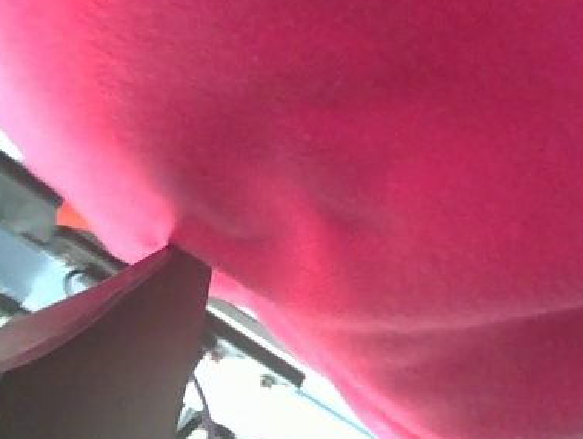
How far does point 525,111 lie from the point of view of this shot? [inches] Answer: approximately 3.5 inches
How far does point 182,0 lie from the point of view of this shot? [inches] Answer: approximately 4.1 inches
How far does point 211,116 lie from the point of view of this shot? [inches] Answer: approximately 4.6 inches
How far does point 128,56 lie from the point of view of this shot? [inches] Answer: approximately 4.5 inches
